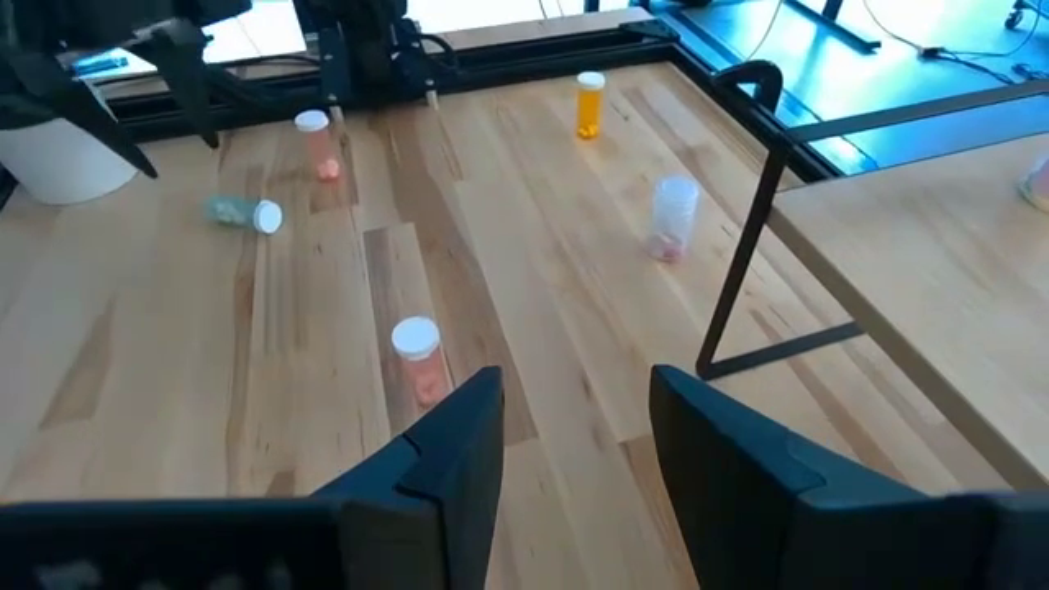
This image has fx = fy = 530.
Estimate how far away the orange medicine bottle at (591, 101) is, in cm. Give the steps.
Real size ≈ 6.3 cm
Opposite edges: (591, 72), (591, 138)
Size in the image = 138 − 72 = 66 px
Depth = focal length × real size / size in the image = 530 × 6.3 / 66 = 50.6 cm
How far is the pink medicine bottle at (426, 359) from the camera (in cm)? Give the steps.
Real size ≈ 2.2 cm
Opposite edges: (404, 367), (441, 355)
Size in the image = √((441 − 404)² + (367 − 355)²) = 39 px
Depth = focal length × real size / size in the image = 530 × 2.2 / 39 = 29.9 cm
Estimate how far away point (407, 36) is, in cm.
60.0
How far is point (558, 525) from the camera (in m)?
0.29
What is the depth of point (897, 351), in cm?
19.6
